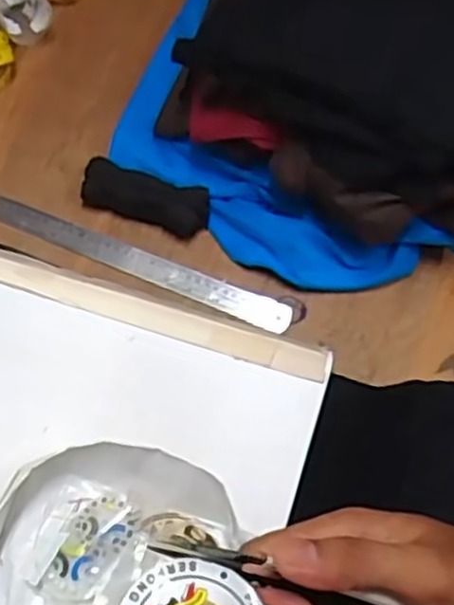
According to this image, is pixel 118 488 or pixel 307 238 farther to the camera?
pixel 307 238

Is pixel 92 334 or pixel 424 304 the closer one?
pixel 92 334

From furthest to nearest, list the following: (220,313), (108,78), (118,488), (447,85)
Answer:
(447,85), (108,78), (220,313), (118,488)

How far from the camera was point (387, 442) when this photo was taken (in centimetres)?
69.6

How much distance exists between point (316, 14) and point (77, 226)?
0.376m

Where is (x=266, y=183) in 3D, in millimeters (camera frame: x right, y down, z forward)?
(38, -113, 776)

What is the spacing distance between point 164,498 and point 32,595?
4.35 inches

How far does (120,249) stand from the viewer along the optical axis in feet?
2.560

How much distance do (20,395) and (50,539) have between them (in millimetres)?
110

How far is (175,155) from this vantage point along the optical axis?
2.649 ft

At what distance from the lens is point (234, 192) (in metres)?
0.788

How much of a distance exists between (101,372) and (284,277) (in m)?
0.268

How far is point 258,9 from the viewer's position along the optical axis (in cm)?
90.6

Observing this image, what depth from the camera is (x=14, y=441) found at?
0.529m

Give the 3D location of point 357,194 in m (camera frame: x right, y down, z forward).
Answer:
(0.115, -0.092, 0.707)

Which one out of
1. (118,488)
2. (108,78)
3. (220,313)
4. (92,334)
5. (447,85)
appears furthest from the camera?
(447,85)

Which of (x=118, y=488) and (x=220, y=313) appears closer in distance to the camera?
(x=118, y=488)

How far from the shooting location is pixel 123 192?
78.2cm

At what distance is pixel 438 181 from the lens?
685 mm

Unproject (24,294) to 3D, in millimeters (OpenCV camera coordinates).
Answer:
(-153, -5, 571)

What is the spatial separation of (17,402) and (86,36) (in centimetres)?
50.5

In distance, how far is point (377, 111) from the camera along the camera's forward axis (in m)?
0.686

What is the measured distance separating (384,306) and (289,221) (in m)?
0.127
